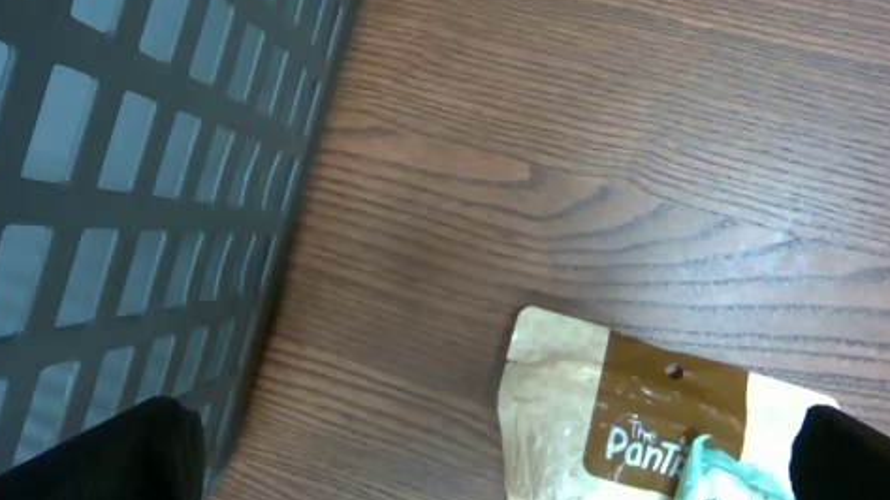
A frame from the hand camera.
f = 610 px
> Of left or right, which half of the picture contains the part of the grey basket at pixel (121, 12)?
left
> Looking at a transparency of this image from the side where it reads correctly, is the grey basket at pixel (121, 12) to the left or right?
left
